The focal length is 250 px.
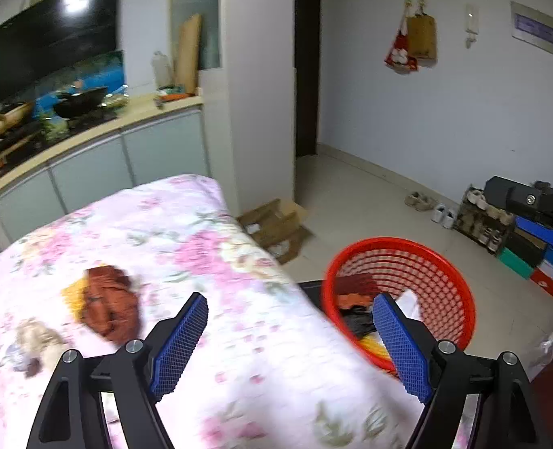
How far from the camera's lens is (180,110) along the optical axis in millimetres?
965

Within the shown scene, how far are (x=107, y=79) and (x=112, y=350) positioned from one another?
1546 mm

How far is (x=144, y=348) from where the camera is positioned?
0.068m

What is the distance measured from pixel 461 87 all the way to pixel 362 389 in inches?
72.53

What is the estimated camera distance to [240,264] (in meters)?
0.285

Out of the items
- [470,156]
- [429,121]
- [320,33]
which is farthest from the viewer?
[320,33]

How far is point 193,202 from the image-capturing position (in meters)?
0.411

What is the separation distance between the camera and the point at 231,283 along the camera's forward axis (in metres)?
0.260

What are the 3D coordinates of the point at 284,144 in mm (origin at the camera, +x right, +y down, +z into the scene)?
(35, -360, 1082)

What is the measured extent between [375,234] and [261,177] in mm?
758

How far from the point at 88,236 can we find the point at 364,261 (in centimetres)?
44.9

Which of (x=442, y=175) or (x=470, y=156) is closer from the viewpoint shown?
(x=470, y=156)

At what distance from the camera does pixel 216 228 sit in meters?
0.345

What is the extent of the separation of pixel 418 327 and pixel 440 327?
29.6 centimetres

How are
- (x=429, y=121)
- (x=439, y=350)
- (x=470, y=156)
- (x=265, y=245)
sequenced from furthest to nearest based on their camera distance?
(x=429, y=121), (x=470, y=156), (x=265, y=245), (x=439, y=350)

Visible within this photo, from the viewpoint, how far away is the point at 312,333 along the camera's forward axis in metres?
0.211

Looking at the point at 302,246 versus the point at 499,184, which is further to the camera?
the point at 302,246

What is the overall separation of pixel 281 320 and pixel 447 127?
1824 mm

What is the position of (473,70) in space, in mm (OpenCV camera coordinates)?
(1257, -1022, 994)

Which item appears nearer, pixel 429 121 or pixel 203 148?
pixel 203 148

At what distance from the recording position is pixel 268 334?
0.211 metres

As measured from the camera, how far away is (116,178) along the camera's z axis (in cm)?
91.8

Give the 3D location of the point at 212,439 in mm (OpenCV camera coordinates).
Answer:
(-52, 162, 132)
